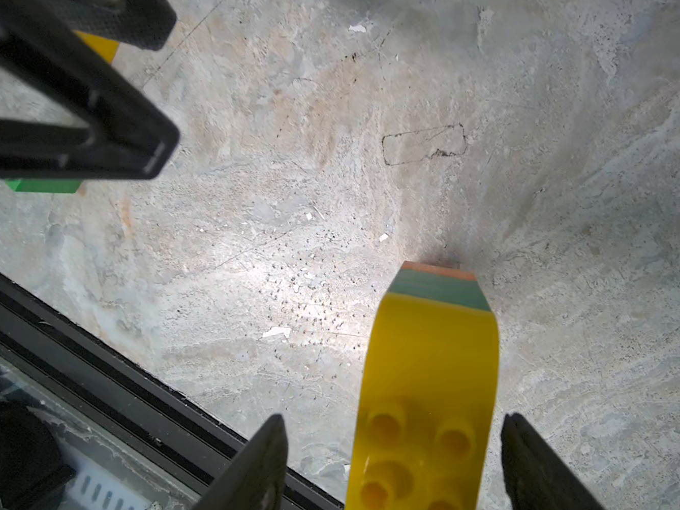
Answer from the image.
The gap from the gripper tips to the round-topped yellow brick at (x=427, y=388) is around 22 millimetres.
